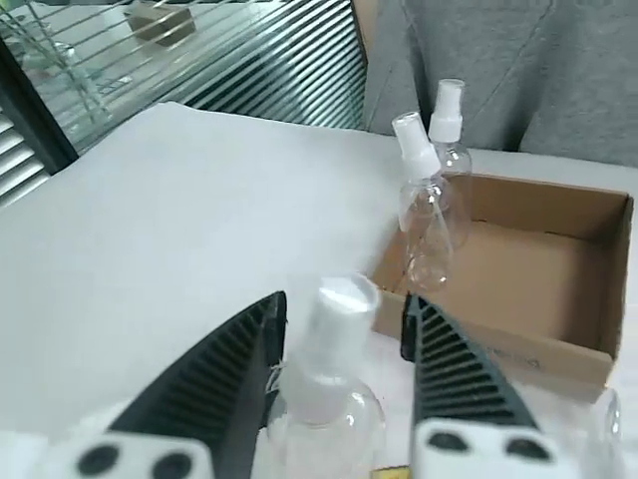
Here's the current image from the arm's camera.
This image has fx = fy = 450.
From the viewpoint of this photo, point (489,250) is 394 millimetres away.
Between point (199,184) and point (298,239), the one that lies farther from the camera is point (199,184).
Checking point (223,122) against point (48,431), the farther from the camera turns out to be point (223,122).
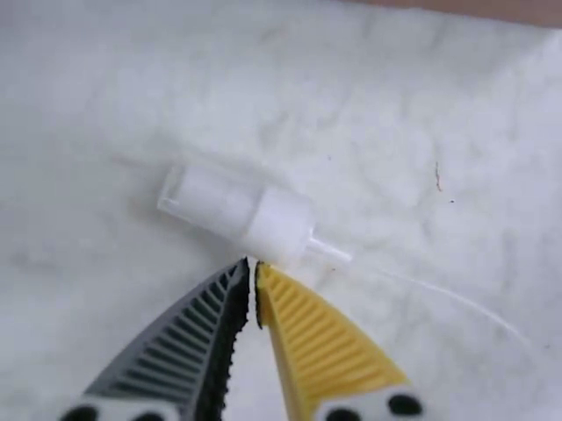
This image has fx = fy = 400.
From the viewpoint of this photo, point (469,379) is 164 millimetres away.
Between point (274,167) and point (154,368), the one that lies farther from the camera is point (274,167).
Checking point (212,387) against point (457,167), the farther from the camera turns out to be point (457,167).
